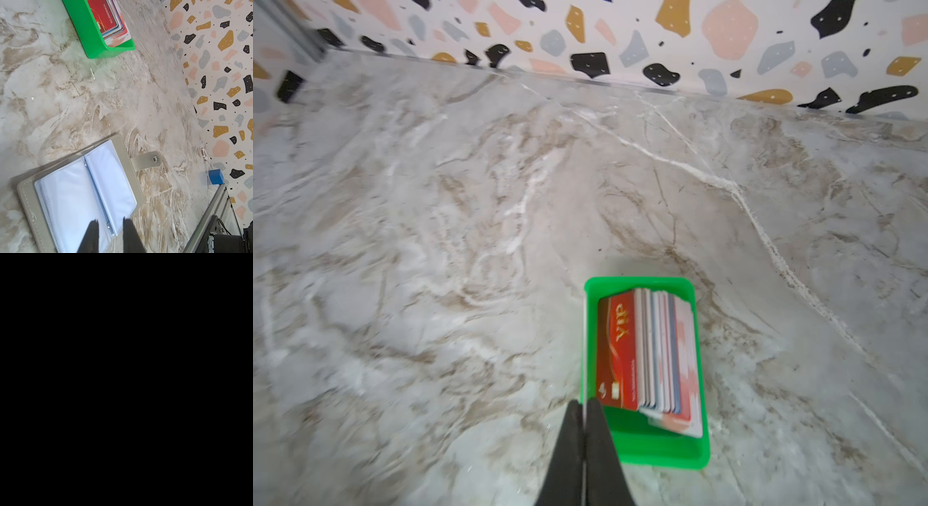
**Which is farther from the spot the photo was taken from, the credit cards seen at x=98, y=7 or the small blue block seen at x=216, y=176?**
Comparing how far the credit cards seen at x=98, y=7 and the small blue block seen at x=216, y=176 are from the camera, the farther is the small blue block.

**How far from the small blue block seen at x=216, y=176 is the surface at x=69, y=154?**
Measured in 3D, the distance from the surface at x=69, y=154 to the small blue block seen at x=216, y=176 is 0.511 m.

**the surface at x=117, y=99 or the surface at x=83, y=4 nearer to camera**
Of the surface at x=83, y=4 and the surface at x=117, y=99, the one nearer the lens is the surface at x=83, y=4.

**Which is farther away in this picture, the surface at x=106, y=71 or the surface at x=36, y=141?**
Of the surface at x=106, y=71 and the surface at x=36, y=141, the camera is farther from the surface at x=106, y=71.

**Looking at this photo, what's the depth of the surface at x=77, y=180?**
From the lens, the surface at x=77, y=180 is about 0.181 m away.

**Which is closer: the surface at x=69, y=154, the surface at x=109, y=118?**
Of the surface at x=109, y=118 and the surface at x=69, y=154, the one nearer the lens is the surface at x=69, y=154.

